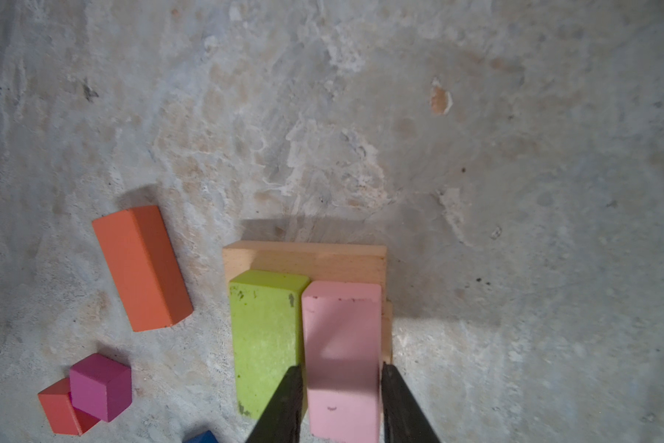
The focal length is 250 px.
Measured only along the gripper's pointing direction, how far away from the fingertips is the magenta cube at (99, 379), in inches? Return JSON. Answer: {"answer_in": 1.6}
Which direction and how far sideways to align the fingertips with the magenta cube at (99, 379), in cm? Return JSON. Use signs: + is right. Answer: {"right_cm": -14.9}
